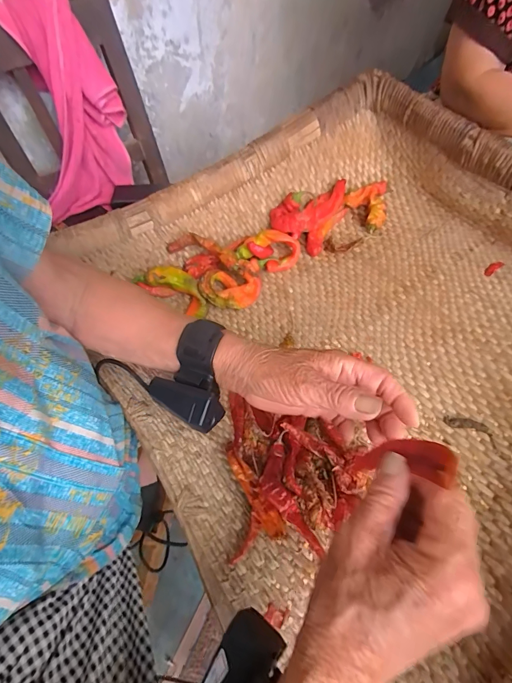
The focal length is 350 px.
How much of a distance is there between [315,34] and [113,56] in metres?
0.745

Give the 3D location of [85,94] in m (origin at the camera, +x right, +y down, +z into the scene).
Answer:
(-0.267, -0.385, 0.550)

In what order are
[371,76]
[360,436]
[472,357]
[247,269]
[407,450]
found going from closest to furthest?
[407,450]
[360,436]
[472,357]
[247,269]
[371,76]

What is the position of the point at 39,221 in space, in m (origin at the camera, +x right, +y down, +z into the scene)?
(-0.156, -0.086, 0.251)

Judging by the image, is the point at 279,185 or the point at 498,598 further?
the point at 279,185

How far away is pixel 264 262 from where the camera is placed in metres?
0.497

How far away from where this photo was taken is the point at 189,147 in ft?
2.967

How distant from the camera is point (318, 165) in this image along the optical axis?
55.7 cm

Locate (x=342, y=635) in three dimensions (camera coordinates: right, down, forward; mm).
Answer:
(40, 137, 161)

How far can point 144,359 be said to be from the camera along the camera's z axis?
0.328 m

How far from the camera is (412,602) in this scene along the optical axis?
158mm

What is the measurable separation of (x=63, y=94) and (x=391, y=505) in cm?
69.3

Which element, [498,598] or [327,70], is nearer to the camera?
[498,598]

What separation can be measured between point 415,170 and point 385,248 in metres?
0.149

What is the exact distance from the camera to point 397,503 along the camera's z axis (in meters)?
0.196

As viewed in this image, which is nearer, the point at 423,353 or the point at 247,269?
the point at 423,353

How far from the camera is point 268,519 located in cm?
32.3

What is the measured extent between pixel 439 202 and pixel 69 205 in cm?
63.2

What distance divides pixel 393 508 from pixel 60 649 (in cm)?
28.6

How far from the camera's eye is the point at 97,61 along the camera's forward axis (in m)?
0.540

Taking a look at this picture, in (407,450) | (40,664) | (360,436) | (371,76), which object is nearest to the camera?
(407,450)

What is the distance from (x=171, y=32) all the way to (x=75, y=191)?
1.327ft

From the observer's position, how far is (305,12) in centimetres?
98.7
